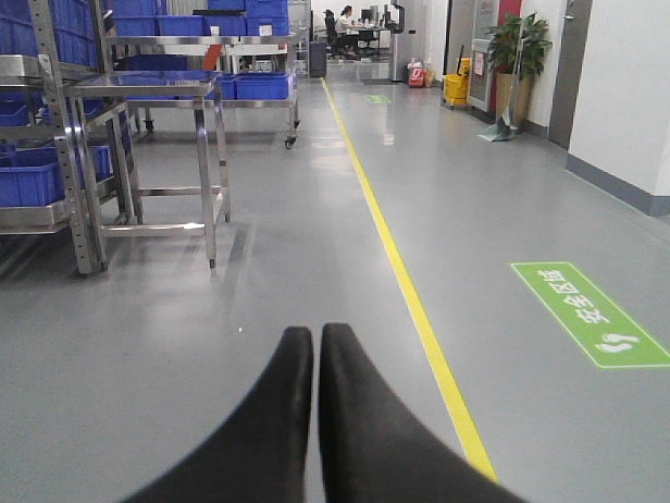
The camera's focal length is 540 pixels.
(1) is the spot at (407, 213) nearer to camera compared to the spot at (577, 186)
Solution: yes
(2) is the spot at (215, 311) nearer to camera compared to the spot at (294, 205)
Solution: yes
(3) is the spot at (281, 344) nearer to camera compared to the wall at (636, 87)
Solution: yes
(4) is the spot at (523, 389) nearer to camera compared to the spot at (583, 38)
Solution: yes
(5) Find the real distance, not the image one, between the spot at (407, 213) and the wall at (636, 87). Answer in metres. Round it. Number only.
Solution: 1.4
(6) For the log: distance between the spot at (215, 311) and the spot at (577, 186)? Answer in metres. Round it. Number only.
Solution: 2.5
